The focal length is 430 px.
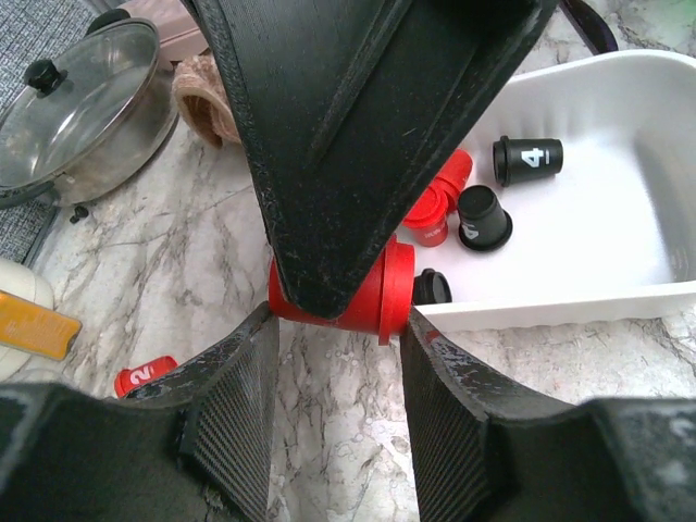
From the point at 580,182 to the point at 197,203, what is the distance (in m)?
0.356

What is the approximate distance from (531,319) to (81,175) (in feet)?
1.552

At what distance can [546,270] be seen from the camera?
0.276 metres

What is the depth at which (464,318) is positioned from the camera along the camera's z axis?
0.238 metres

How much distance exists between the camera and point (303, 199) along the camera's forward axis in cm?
9.7

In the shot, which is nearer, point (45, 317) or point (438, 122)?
point (438, 122)

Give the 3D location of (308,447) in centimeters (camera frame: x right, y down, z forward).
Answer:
(-2.6, 12.3, 28.3)

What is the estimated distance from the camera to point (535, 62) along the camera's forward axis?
0.369m

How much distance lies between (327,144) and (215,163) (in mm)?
412

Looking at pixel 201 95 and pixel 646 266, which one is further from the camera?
pixel 201 95

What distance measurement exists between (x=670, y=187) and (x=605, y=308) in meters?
0.115

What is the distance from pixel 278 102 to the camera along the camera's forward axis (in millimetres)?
91

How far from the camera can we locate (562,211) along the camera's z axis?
29.0 centimetres

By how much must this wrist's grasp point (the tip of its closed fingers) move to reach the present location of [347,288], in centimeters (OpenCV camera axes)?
(0.6, -1.2, -4.7)

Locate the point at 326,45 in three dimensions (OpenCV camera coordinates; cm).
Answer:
(-0.4, -4.4, 8.5)

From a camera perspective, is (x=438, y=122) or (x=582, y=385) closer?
(x=438, y=122)

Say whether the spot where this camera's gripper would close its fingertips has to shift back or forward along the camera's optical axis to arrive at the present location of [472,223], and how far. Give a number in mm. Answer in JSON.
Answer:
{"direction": "forward", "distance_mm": 126}

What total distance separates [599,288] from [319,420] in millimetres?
199

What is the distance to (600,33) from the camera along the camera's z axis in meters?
0.352

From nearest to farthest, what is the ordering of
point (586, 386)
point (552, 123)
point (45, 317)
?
1. point (586, 386)
2. point (552, 123)
3. point (45, 317)

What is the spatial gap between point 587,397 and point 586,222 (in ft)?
0.377

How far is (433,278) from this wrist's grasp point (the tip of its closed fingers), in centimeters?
13.6

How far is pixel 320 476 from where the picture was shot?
0.891 ft

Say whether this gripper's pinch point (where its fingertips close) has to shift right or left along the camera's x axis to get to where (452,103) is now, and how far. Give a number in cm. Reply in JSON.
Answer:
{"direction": "right", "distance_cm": 2.8}

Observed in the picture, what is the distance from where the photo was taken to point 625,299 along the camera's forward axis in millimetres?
201

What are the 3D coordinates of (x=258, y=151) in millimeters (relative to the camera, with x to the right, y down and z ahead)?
(-20, -25, 96)

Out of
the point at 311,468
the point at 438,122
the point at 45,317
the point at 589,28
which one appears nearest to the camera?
the point at 438,122
